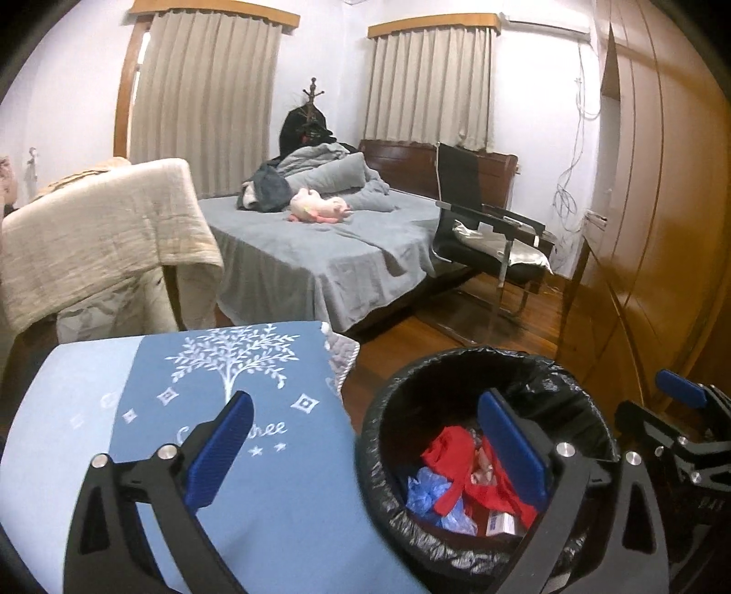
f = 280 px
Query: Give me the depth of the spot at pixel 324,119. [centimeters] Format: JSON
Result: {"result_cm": 259.0}
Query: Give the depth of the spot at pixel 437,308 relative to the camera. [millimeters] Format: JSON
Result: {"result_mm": 1567}
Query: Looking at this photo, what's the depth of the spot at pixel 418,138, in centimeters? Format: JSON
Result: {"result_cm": 232.9}
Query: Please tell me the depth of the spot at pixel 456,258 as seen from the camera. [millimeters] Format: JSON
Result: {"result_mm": 1259}
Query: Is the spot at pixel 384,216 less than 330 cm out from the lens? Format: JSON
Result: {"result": true}
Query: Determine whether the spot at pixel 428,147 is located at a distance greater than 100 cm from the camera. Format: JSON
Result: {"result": true}
